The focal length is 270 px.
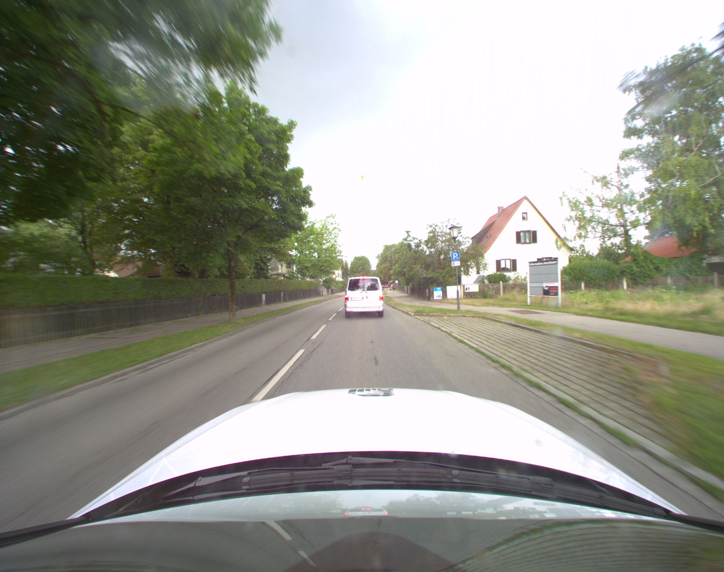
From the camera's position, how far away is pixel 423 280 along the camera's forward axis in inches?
953

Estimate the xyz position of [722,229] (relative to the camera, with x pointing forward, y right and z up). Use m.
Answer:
(17.47, 23.58, 3.67)

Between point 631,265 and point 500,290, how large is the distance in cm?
923

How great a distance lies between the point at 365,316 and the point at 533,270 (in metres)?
8.90

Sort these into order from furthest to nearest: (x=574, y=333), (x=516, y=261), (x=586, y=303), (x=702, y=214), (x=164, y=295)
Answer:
(x=516, y=261) > (x=702, y=214) > (x=586, y=303) > (x=164, y=295) > (x=574, y=333)

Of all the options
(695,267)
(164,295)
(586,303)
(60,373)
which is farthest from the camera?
(695,267)

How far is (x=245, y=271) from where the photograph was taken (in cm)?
2044

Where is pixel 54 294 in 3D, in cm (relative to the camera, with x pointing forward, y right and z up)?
(870, -950, -24)

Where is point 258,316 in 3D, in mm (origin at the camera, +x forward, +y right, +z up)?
(15452, -5759, -1678)

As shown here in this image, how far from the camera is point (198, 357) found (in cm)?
693

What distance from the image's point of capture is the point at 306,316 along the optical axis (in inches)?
598

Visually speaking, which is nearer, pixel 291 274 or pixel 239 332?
pixel 239 332

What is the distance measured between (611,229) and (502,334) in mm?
20075

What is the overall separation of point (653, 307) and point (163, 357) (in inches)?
640

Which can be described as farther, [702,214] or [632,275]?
[632,275]

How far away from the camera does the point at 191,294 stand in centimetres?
1465

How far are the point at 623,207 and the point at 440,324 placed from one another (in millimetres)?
20298

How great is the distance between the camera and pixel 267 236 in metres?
15.3

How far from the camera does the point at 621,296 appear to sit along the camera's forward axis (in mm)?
16141

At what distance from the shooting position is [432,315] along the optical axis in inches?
509

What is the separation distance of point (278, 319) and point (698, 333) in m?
14.8

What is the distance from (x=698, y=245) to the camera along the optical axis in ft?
64.3

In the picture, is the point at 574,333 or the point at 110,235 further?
the point at 110,235
